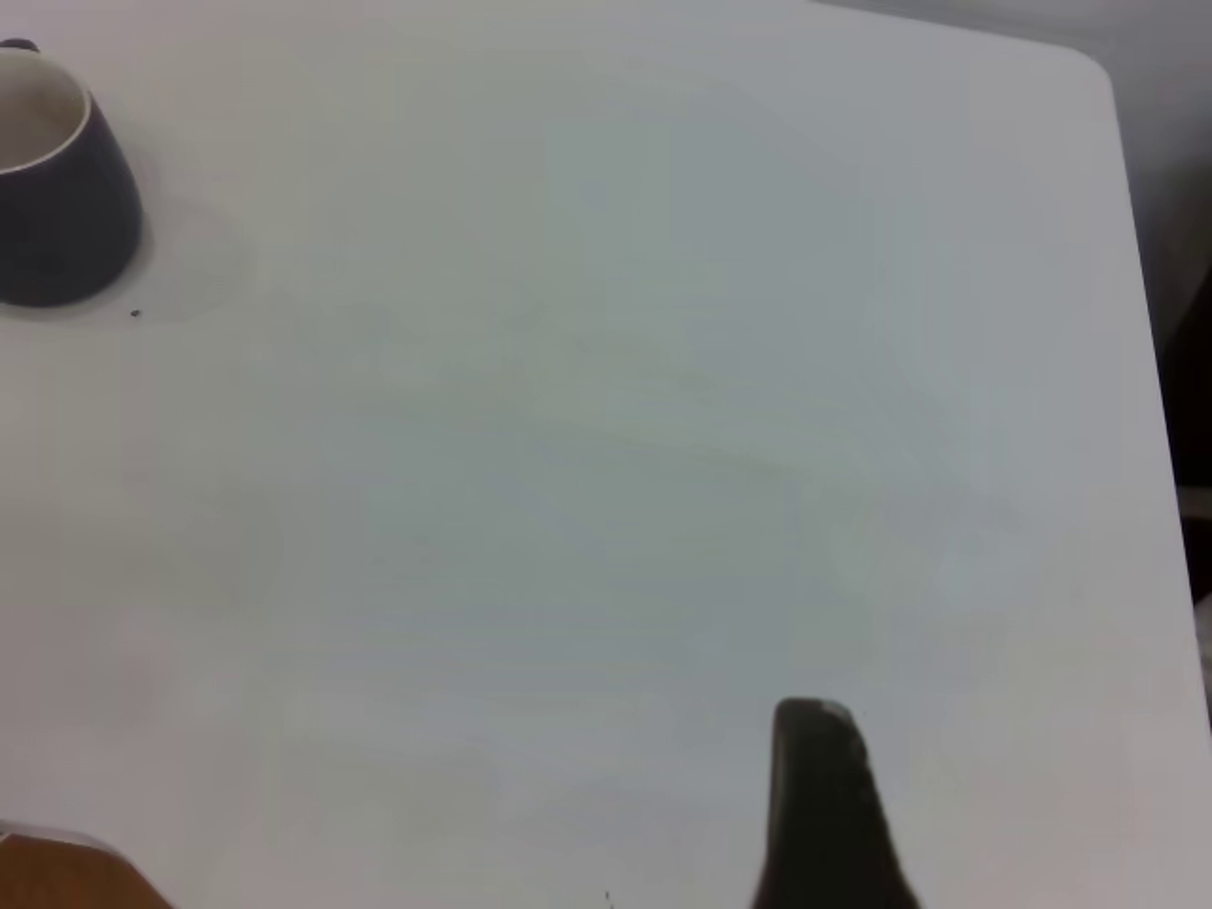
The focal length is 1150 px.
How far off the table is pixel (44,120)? It's 61 millimetres up.
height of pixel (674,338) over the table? It's 0 millimetres up.
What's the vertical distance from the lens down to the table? It's 466 millimetres up.
